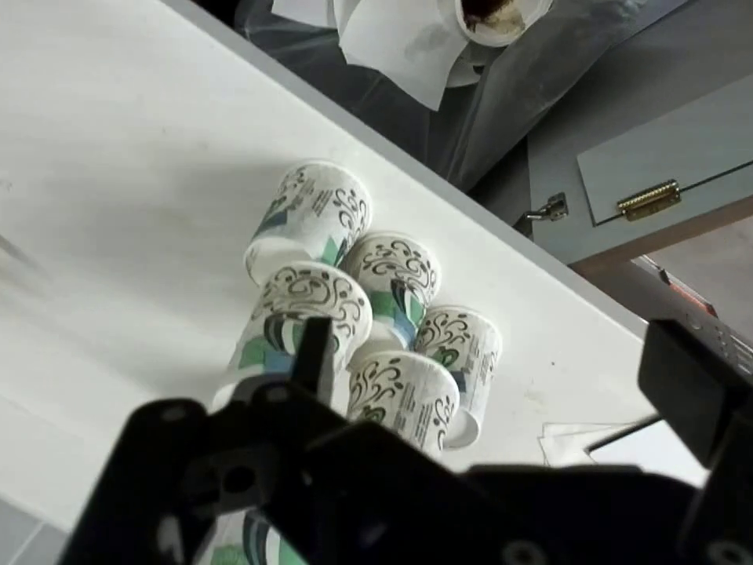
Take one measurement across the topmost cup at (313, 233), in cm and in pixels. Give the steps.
Real size ≈ 6.8 cm
Opposite edges: (267, 210), (347, 250)
Size in the image = √((347 − 267)² + (250 − 210)²) = 89 px
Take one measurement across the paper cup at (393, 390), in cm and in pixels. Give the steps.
Real size ≈ 8.2 cm
Opposite edges: (353, 372), (451, 417)
Size in the image = √((451 − 353)² + (417 − 372)²) = 108 px
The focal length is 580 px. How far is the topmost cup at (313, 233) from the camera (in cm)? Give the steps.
Depth = focal length × real size / size in the image = 580 × 6.8 / 89 = 44.3 cm
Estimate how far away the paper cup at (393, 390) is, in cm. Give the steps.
Depth = focal length × real size / size in the image = 580 × 8.2 / 108 = 44.0 cm
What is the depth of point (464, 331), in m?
0.521
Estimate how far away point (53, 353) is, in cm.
69.0
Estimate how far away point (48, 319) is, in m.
0.660
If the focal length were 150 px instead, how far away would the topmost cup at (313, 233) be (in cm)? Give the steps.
Depth = focal length × real size / size in the image = 150 × 6.8 / 89 = 11.5 cm
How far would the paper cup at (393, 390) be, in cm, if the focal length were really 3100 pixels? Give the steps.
Depth = focal length × real size / size in the image = 3100 × 8.2 / 108 = 235.4 cm
